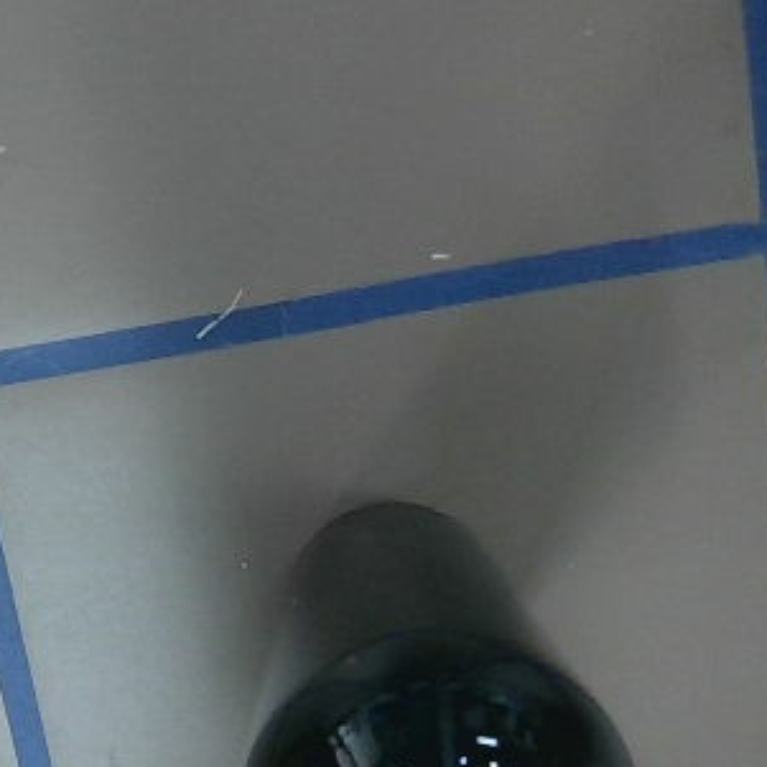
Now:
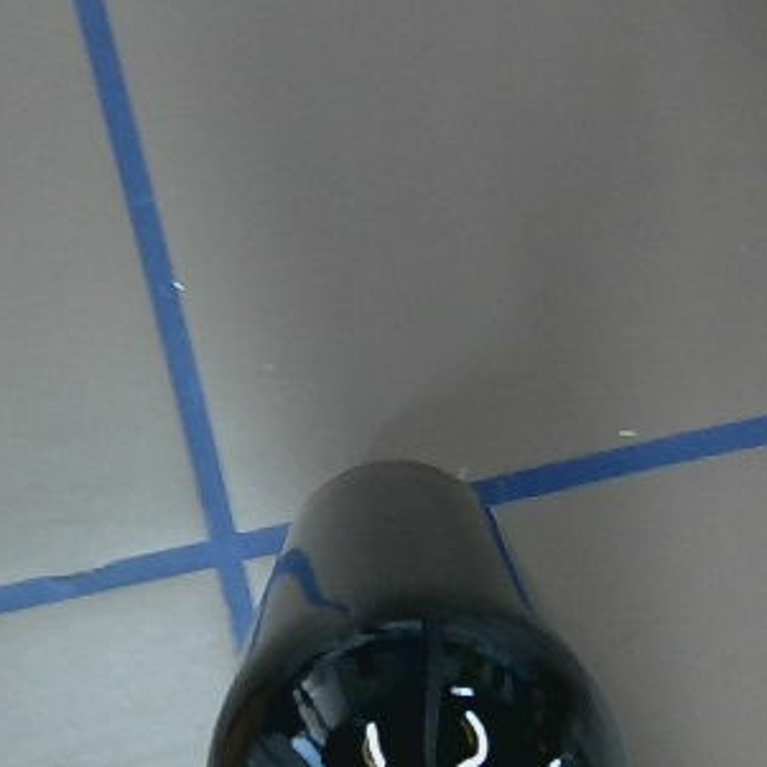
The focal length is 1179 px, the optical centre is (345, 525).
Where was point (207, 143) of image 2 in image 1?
out of view
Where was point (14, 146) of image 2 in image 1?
out of view
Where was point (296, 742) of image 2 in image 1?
moved
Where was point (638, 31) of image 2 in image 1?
out of view
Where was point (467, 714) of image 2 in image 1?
moved
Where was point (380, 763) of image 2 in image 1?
moved
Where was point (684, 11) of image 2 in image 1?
out of view
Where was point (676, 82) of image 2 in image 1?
out of view
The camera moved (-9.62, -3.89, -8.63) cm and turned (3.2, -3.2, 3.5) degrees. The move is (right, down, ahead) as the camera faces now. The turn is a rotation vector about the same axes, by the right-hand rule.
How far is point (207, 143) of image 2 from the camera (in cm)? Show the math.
Match in image 1: out of view, so can't triangulate
Depth ≈ 41.3 cm
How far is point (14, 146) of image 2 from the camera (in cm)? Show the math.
Match in image 1: out of view, so can't triangulate
Depth ≈ 41.5 cm
